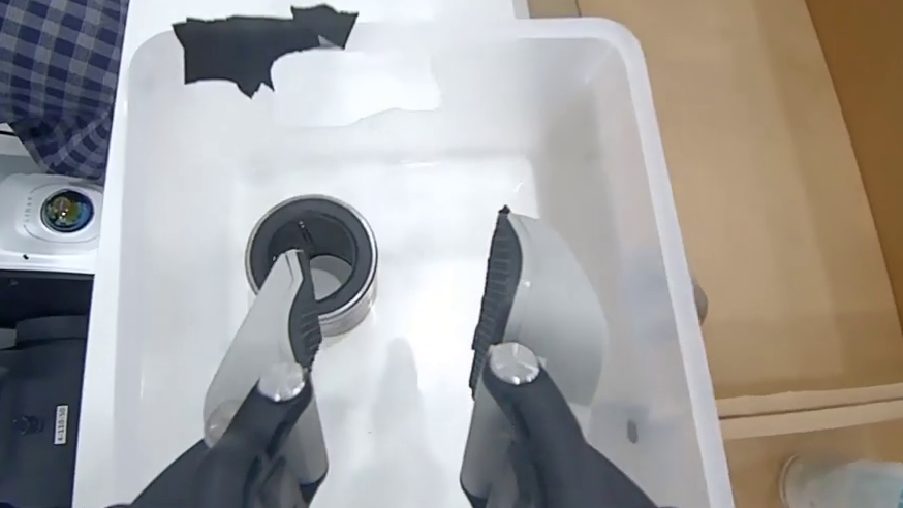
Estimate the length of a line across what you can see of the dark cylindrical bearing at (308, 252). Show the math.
Physical span: about 5.4 cm
Endpoints: (259, 221), (374, 294)
Span in the image = sqrt((374 - 259)^2 + (294 - 221)^2) = 136 px
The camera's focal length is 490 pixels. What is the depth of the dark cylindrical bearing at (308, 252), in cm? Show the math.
Distance = focal length * physical span / span in the image = 490 * 5.4 / 136 = 19.5 cm
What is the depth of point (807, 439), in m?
0.247
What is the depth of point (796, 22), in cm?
31.3
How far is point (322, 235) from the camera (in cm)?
20.6
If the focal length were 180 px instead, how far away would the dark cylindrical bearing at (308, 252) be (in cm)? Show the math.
Distance = focal length * physical span / span in the image = 180 * 5.4 / 136 = 7.1 cm
